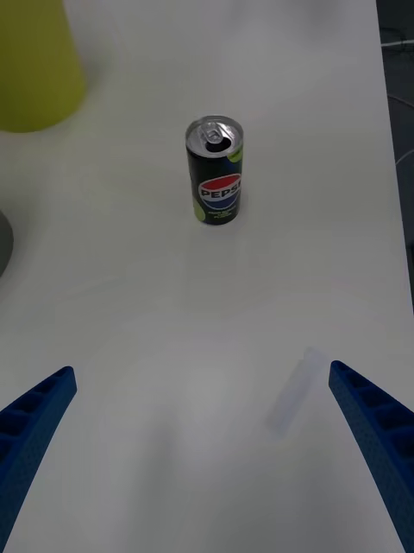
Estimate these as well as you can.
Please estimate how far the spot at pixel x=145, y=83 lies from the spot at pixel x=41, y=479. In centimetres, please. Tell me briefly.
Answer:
roughly 51.0 cm
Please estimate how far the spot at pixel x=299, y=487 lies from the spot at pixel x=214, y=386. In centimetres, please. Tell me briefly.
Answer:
roughly 10.2 cm
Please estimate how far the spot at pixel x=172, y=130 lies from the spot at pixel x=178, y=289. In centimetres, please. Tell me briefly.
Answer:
roughly 23.4 cm
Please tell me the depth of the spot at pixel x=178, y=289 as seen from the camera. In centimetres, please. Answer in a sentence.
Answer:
It's roughly 34.8 cm from the lens.
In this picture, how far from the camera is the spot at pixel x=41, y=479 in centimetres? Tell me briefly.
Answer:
28.0 cm or so.
